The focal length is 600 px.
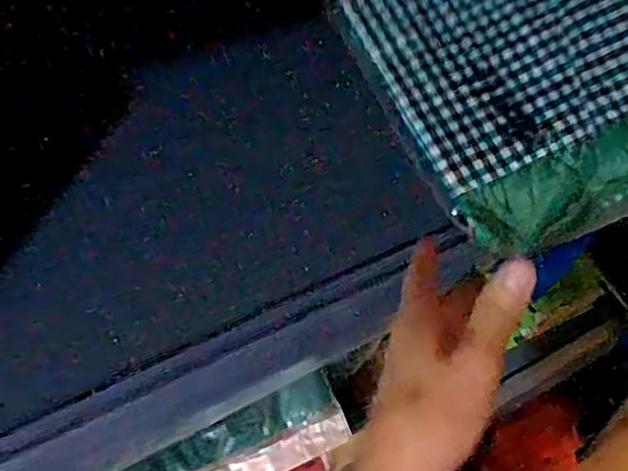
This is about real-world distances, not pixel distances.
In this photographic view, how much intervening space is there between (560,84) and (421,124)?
0.102m

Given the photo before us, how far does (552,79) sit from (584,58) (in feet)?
0.089

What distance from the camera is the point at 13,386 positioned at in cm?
50.1

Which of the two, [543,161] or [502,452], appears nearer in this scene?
[543,161]

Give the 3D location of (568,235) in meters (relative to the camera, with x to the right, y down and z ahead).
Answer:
(0.168, -0.001, 0.373)

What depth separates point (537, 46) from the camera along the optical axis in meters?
0.423

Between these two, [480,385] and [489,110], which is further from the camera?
[489,110]

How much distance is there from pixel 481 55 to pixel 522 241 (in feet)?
0.474

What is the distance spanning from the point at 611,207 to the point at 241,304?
33.2 centimetres

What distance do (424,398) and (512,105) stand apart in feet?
0.774

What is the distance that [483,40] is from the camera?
0.435m

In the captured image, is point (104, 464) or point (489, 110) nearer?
point (489, 110)

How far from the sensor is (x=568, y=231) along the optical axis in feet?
1.221

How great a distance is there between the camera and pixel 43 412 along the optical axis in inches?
20.28

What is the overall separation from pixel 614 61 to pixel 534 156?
96mm

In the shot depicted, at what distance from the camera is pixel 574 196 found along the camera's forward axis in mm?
375

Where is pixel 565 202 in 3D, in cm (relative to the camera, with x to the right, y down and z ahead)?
(16.6, -2.3, 37.6)

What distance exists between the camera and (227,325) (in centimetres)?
56.3

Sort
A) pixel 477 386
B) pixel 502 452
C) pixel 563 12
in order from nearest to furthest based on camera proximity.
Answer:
pixel 477 386 → pixel 563 12 → pixel 502 452

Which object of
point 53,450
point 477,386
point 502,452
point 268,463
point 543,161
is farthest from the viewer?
point 502,452

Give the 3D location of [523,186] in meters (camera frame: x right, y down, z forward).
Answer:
(0.139, -0.032, 0.384)

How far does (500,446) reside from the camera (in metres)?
1.015

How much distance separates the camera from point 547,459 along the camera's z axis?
0.988m
